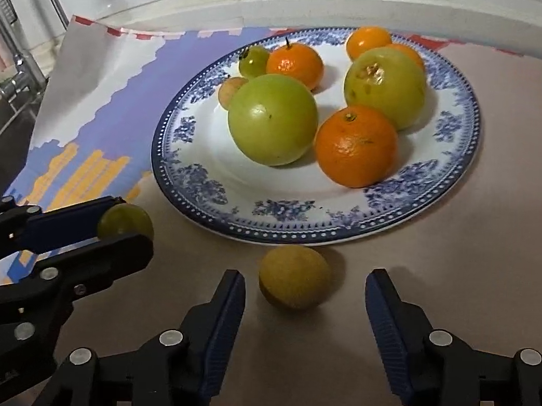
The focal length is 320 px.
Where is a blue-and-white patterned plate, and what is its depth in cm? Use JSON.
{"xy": [238, 197], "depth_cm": 16.6}
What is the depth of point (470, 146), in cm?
15.8
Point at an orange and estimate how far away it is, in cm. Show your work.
Location: (356, 144)
Edge pixels: (315, 153), (397, 140)
Size in the image = √((397 - 315)² + (153 - 140)²) = 83 px
Actual size ≈ 4.0 cm
Distance = focal length · actual size / size in the image = 320 · 4.0 / 83 = 15.4 cm
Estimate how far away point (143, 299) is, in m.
0.145
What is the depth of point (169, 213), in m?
0.179
